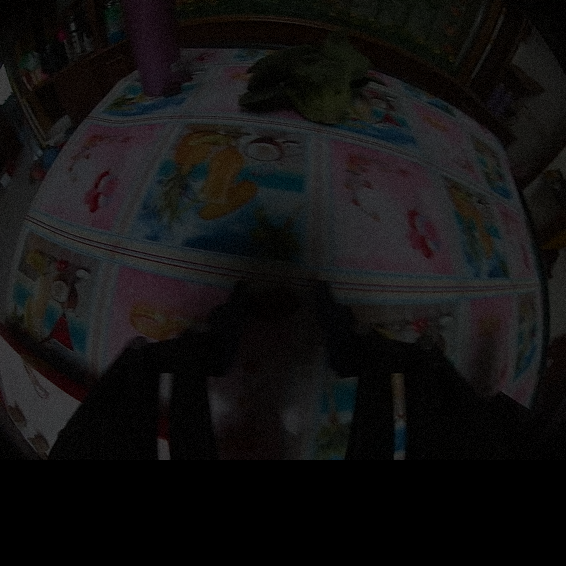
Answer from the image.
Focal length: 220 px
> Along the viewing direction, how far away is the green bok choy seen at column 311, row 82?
14.8 cm
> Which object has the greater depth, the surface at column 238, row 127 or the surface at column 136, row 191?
the surface at column 238, row 127
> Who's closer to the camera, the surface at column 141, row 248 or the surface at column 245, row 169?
the surface at column 141, row 248
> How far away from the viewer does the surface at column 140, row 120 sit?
18.3 cm
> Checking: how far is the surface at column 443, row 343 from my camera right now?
12.0 cm
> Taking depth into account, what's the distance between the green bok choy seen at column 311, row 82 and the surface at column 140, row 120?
18.7 cm
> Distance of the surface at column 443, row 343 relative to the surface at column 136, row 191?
27.5 cm
